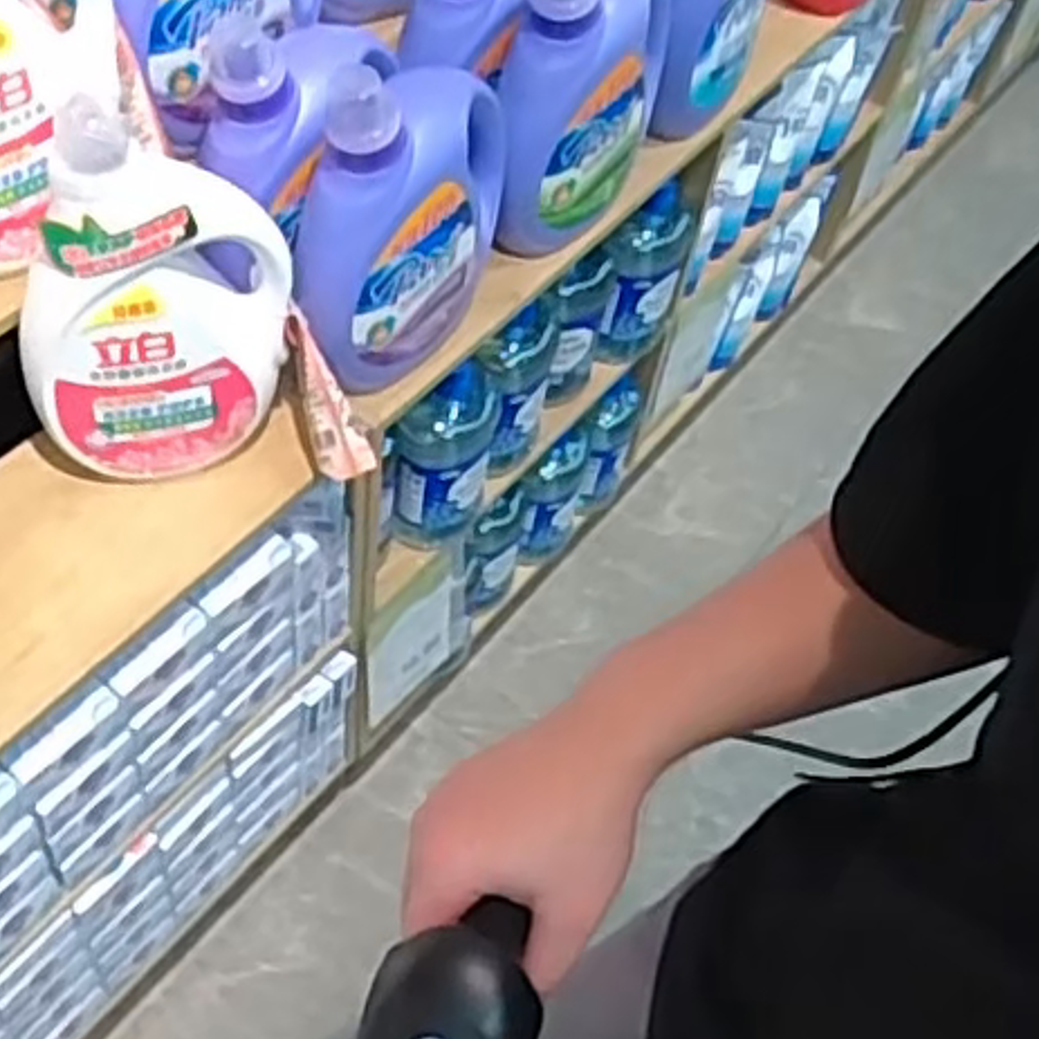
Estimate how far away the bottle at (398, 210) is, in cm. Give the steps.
Opposite edges: (439, 67), (351, 394)
Physical span ~ 28.3 cm
Span in the image = sqrt((439 - 351)**2 + (394 - 67)**2) = 339 px
Focal length ~ 1320 px
Distance = focal length * physical span / span in the image = 1320 * 28.3 / 339 = 110.2 cm
